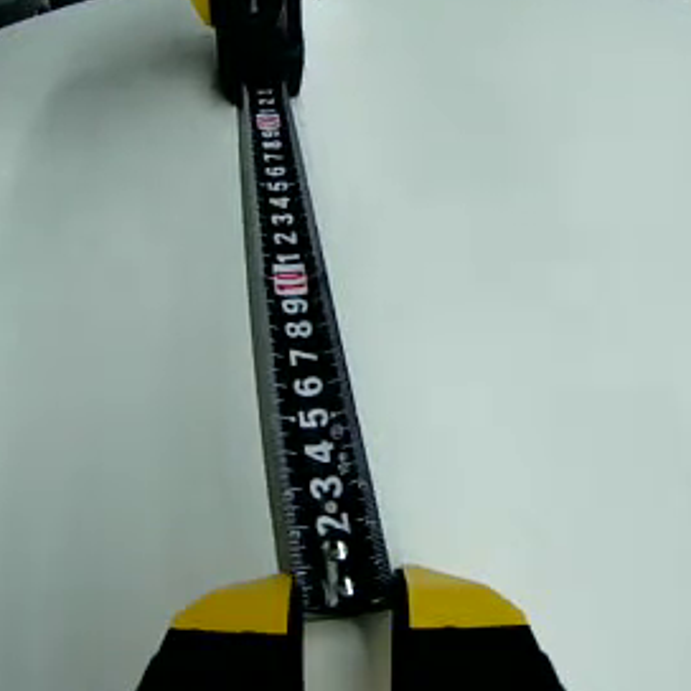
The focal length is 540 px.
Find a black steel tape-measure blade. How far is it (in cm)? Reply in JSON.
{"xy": [328, 527], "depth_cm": 12.4}
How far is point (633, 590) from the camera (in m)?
0.122
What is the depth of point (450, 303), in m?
0.182
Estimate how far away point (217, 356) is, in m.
0.167
